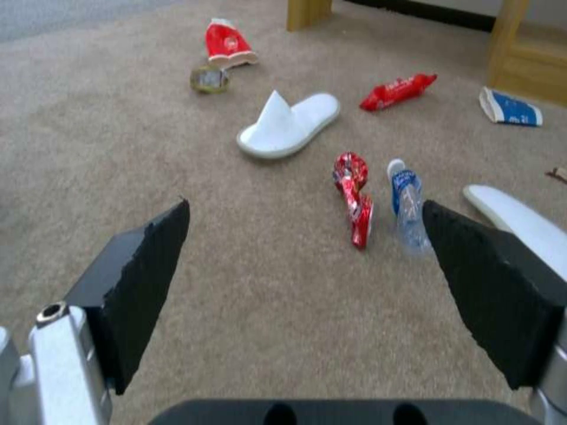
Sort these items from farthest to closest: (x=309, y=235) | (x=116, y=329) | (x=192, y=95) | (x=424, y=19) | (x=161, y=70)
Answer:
(x=424, y=19) → (x=161, y=70) → (x=192, y=95) → (x=309, y=235) → (x=116, y=329)

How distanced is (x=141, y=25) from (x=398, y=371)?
115.0 cm

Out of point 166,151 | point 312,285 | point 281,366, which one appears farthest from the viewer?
point 166,151

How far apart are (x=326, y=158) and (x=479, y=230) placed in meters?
0.45

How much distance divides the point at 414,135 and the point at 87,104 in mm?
718

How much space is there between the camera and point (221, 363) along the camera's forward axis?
292 mm

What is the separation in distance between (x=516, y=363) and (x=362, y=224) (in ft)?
0.98

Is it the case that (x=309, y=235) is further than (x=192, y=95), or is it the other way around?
(x=192, y=95)

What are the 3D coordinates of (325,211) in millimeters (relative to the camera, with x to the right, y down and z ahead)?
(65, -3, 446)

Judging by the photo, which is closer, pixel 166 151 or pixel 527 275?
pixel 527 275

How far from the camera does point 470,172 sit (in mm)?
541

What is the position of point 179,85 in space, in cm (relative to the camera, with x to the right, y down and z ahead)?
(-26.2, -24.1, 70.8)

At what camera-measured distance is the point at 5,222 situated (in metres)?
0.39

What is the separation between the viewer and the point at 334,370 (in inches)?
11.54

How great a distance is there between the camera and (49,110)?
59.3 cm

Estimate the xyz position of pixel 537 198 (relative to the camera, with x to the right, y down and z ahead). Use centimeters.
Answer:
(45.1, -2.1, 49.9)

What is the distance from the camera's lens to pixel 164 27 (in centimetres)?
102.2

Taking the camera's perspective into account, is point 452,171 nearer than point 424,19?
Yes

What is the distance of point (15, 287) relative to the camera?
334mm

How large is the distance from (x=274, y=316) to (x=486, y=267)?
262mm

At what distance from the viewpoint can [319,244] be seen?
40.1cm

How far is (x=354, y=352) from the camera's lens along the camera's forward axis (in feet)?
1.00

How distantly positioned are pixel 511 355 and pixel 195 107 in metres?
0.65
